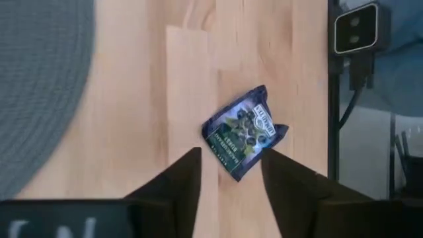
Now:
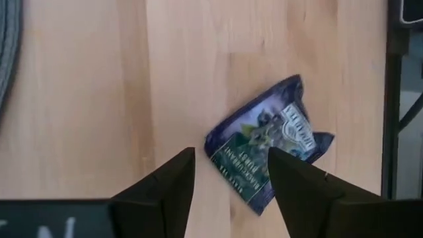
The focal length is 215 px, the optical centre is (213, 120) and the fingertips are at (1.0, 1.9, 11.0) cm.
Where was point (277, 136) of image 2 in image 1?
[250, 126]
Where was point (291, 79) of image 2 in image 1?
[259, 88]
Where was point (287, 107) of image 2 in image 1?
[256, 106]
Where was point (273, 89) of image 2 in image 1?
[247, 94]
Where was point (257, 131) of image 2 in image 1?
[237, 122]
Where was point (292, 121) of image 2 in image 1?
[260, 116]
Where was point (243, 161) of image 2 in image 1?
[227, 143]
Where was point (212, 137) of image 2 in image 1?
[207, 126]
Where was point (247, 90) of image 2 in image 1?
[230, 94]
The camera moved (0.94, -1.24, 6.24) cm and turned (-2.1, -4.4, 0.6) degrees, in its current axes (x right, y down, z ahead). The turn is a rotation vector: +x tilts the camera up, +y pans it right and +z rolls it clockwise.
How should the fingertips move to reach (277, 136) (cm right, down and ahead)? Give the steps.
In image 1: (250, 126)
Lens distortion: small
With the camera's turn undone = (250, 126) rotated by (2.1, 4.4, -0.6) degrees = (267, 118)
Shift in y = 118 - 136 = -18 px
Pixels from centre = 118 - 120 = -2 px
Depth = (focal length * move down - pixels from centre * move ahead) / shift = (215 * (-1.24) - (-2) * 6.24) / (-18) = (-266.6 - (-12.48)) / (-18) = -254.12 / (-18) = 14.1 cm
Right of the camera = (x - centre x) * depth / focal length = (277 - 213) * 14.1 / 215 = 4.2 cm
Down from the camera = (y - centre y) * depth / focal length = (136 - 120) * 14.1 / 215 = 1.0 cm
From the fingertips = (right, down, depth) - fingertips = (4.2, 1.0, 14.1) - (1.0, 1.9, 11.0) = (3.2, -0.9, 3.1) cm
Is that point where the fingertips would close? no
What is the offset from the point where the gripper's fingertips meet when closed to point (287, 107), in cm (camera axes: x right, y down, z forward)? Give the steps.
In image 1: (256, 106)
Lens distortion: small
With the camera's turn undone = (256, 106) rotated by (2.1, 4.4, -0.6) degrees = (273, 97)
Shift in x = 273 - 287 = -14 px
Pixels from centre = 273 - 213 = 60 px
Depth = (focal length * move right - pixels from centre * move ahead) / shift = (215 * 0.94 - 60 * 6.24) / (-14) = (202.1 - 374.4) / (-14) = -172.3 / (-14) = 12.3 cm
Right of the camera = (x - centre x) * depth / focal length = (287 - 213) * 12.3 / 215 = 4.2 cm
Down from the camera = (y - centre y) * depth / focal length = (107 - 120) * 12.3 / 215 = -0.7 cm
From the fingertips = (right, down, depth) - fingertips = (4.2, -0.7, 12.3) - (1.0, 1.9, 11.0) = (3.2, -2.6, 1.3) cm
Is that point where the fingertips would close? no
